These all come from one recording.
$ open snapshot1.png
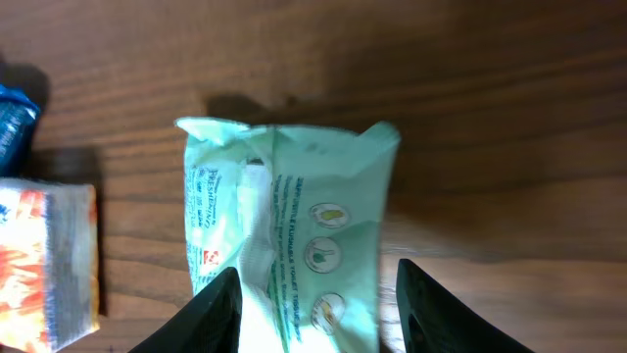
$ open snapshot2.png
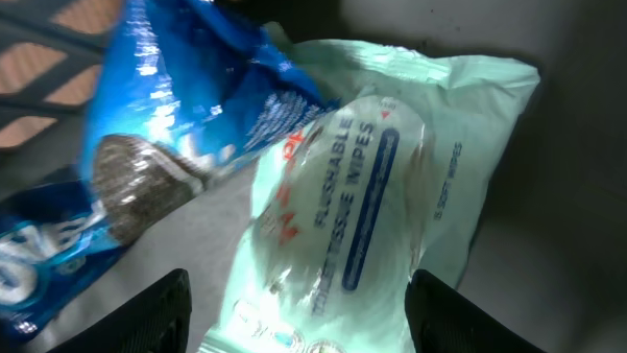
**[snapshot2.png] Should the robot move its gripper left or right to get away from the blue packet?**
Right

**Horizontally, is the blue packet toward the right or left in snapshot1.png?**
Left

